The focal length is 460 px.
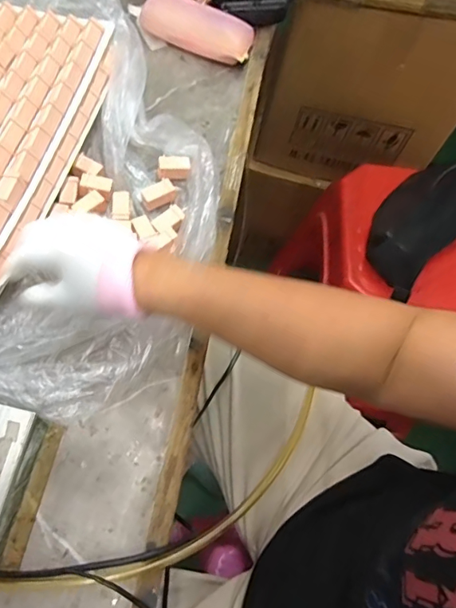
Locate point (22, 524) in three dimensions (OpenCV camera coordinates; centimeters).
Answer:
(-17.4, 18.9, 34.6)

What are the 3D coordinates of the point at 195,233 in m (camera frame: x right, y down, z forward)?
(-0.036, -0.066, 0.458)

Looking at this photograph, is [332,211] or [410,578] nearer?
[410,578]

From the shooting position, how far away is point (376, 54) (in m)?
0.920

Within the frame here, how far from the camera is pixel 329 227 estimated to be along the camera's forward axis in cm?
83.7

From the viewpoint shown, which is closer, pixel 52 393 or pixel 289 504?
pixel 52 393

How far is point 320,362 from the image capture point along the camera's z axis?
372 mm

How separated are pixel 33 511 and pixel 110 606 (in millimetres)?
100

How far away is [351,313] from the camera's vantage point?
0.371 m

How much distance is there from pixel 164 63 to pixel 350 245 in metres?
0.380

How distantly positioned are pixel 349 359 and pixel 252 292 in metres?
0.090

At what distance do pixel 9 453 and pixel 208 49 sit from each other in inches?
22.27

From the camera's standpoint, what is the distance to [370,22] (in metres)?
0.864

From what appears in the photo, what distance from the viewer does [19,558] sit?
1.090 feet

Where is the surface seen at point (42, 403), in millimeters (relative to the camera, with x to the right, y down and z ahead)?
(-169, 91, 384)

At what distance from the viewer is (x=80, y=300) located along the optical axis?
13.67 inches

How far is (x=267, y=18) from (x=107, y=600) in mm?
690

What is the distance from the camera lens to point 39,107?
49.9cm

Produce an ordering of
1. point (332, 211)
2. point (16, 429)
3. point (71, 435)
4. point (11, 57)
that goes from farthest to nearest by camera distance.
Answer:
1. point (332, 211)
2. point (11, 57)
3. point (71, 435)
4. point (16, 429)

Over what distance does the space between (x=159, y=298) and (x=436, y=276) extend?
1.786ft

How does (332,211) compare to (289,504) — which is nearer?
(289,504)

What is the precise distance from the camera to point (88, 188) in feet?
1.664

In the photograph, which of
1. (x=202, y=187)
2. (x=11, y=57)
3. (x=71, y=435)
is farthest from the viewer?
(x=11, y=57)
